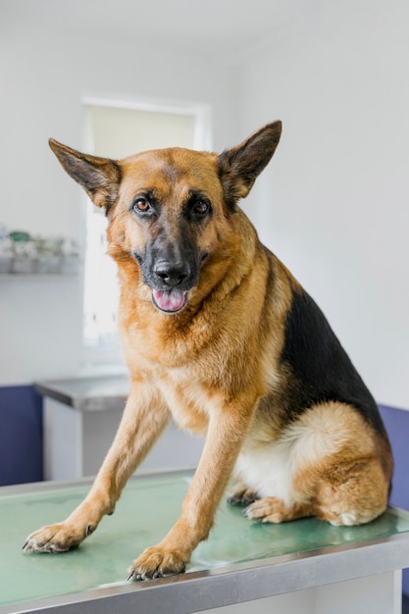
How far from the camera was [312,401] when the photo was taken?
56.0 inches

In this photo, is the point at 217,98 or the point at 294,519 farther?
the point at 217,98

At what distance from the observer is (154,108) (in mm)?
3664

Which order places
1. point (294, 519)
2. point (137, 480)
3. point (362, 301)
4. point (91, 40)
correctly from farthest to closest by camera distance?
1. point (91, 40)
2. point (362, 301)
3. point (137, 480)
4. point (294, 519)

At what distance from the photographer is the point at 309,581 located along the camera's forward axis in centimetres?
123

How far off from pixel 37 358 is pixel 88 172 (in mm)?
2251

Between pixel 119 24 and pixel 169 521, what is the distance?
8.30 feet

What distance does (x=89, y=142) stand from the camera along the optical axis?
3506 millimetres

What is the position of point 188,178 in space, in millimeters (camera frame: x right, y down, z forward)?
(-27, -221, 1187)

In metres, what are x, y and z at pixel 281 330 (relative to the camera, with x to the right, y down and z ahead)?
(0.15, 0.05, 1.38)

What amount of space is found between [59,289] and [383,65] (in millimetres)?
1786

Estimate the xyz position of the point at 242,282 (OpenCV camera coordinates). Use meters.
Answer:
(0.07, -0.04, 1.28)

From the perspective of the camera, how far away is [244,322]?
1.27 meters

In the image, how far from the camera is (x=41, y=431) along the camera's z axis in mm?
3383

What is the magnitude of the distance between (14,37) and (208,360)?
253cm

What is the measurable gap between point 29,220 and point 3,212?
126 millimetres

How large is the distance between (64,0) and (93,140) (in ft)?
2.40

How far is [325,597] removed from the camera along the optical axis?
146 cm

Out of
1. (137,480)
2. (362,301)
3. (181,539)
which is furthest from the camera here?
(362,301)

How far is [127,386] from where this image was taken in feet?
10.5

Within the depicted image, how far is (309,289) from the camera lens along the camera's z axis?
10.5 feet

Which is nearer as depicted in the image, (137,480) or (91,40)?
(137,480)

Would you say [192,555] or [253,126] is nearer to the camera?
[192,555]
